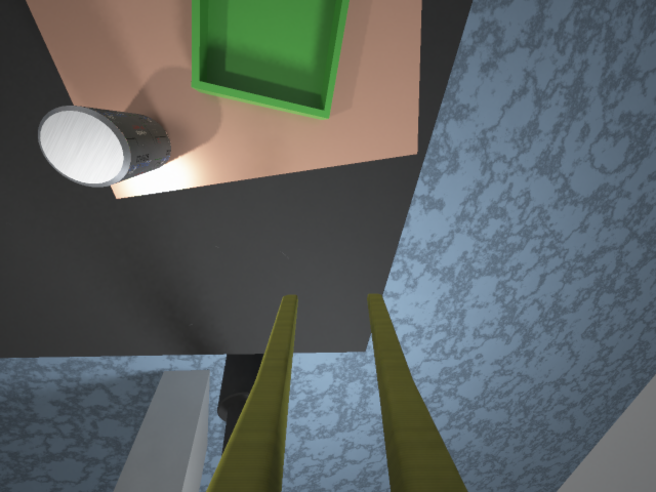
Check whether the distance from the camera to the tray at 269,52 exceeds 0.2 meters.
yes
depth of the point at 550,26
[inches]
50 inches
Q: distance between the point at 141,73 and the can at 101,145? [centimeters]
14 centimeters
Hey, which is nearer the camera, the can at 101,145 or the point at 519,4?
the can at 101,145
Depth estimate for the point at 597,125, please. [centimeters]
155 centimeters
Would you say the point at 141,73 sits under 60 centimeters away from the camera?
yes
